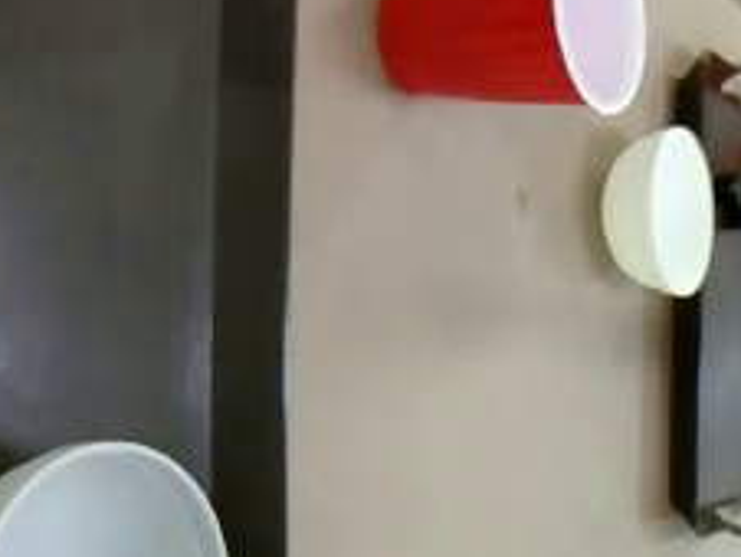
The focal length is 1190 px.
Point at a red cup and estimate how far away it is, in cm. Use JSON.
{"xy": [532, 18], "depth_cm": 49.4}
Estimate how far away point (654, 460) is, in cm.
91.0
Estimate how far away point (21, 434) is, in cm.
39.1
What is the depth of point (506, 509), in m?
0.700
